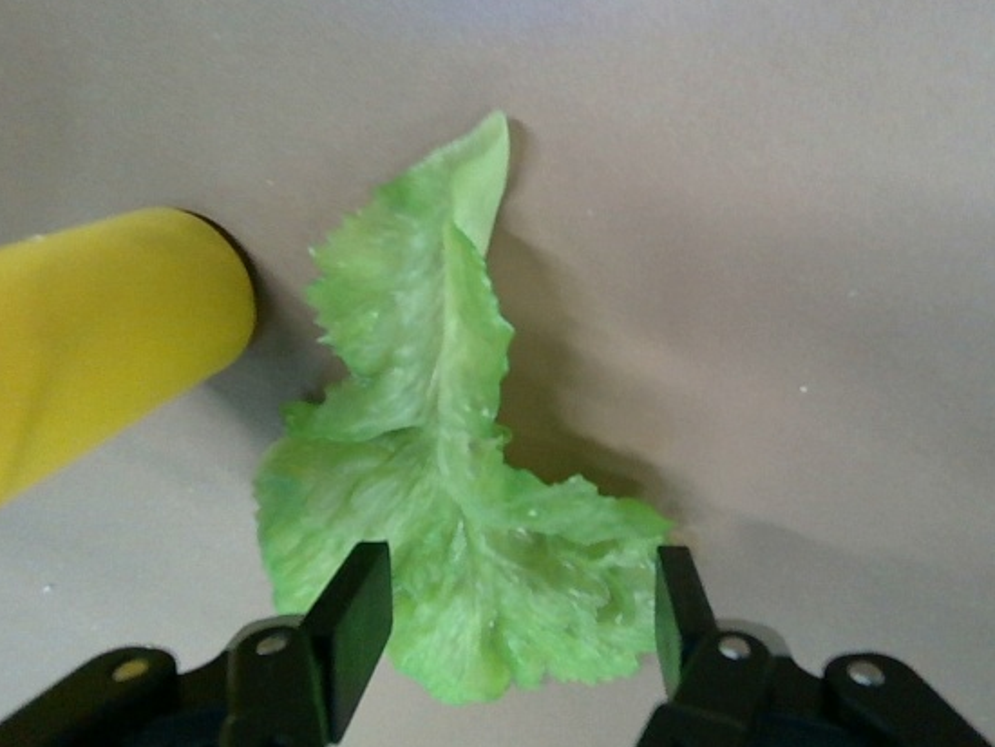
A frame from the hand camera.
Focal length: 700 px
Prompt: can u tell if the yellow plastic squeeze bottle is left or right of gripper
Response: Left.

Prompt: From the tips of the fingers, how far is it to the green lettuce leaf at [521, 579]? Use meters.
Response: Distance is 0.007 meters.

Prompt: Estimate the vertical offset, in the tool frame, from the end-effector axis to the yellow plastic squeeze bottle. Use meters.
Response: I'd say 0.064 meters up.

